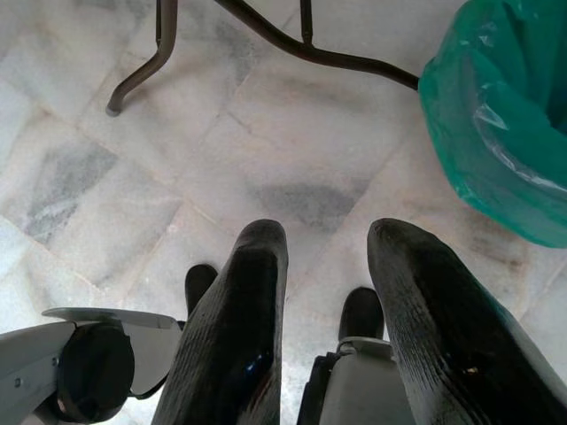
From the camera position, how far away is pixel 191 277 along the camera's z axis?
66.1 cm

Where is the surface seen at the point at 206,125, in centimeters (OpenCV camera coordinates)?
(-15.4, -17.2, 71.4)

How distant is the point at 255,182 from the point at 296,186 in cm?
7.9

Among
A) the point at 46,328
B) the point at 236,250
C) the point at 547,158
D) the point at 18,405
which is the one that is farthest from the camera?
the point at 547,158

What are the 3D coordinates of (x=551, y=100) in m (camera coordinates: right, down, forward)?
(0.344, -0.143, 0.455)

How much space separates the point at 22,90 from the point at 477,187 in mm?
963

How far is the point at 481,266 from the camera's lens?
603 millimetres

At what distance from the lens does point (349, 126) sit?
2.174 ft

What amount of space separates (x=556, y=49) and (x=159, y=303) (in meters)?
0.713

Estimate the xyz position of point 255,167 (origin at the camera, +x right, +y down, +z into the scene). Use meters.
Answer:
(-0.054, -0.083, 0.685)

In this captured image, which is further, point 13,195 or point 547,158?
point 13,195

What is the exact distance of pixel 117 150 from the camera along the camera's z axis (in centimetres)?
74.6

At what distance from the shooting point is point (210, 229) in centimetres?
68.5

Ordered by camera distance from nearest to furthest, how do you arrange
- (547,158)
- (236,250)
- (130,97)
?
(236,250)
(547,158)
(130,97)

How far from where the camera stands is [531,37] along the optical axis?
0.373 meters

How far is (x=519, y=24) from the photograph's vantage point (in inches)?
14.20

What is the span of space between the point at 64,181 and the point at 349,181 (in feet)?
1.980

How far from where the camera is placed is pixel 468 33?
36.0 centimetres

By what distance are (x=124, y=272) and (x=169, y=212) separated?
0.149 meters

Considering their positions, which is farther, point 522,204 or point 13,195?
point 13,195

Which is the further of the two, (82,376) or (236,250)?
(82,376)

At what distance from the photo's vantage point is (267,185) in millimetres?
677

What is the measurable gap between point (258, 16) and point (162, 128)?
0.346 m
